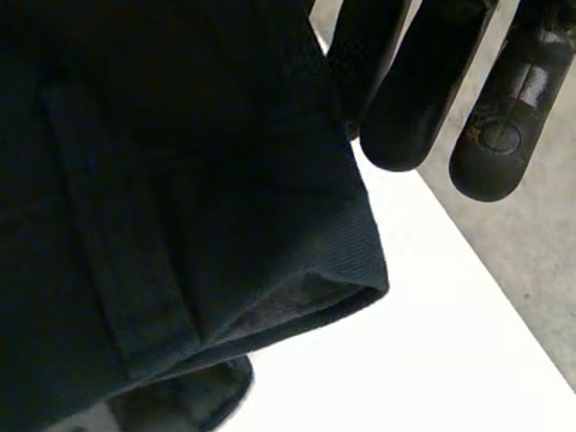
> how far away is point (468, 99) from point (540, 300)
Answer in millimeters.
Around 222 millimeters.
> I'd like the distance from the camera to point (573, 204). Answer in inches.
Around 21.1 inches.
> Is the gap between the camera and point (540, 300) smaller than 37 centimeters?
Nope.
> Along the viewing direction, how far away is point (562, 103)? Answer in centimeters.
Around 52.3 centimeters.
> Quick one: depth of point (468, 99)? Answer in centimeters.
Around 56.4 centimeters.
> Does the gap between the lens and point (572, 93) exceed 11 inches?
Yep.
